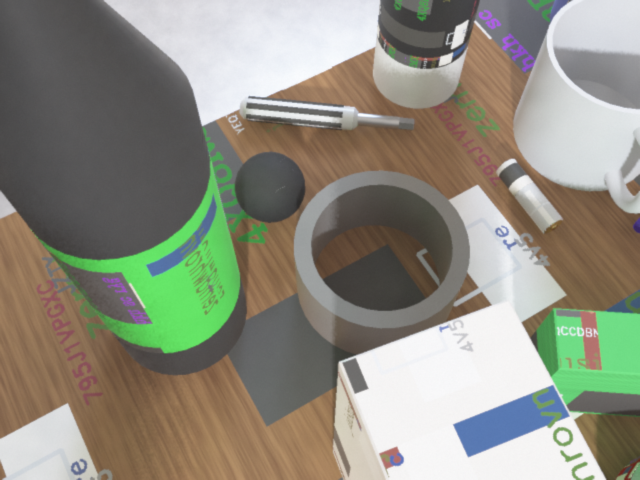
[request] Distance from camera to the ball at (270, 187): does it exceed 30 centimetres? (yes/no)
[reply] yes
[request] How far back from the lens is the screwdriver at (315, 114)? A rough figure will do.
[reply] 46 centimetres
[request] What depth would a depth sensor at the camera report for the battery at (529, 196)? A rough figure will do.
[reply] 43 centimetres
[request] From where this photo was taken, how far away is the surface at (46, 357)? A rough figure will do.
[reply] 40 centimetres
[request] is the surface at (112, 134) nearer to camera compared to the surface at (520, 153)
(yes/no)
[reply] yes
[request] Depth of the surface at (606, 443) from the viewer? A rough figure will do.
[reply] 38 centimetres
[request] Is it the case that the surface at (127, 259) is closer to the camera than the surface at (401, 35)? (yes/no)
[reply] yes
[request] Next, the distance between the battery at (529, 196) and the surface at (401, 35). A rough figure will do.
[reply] 13 centimetres
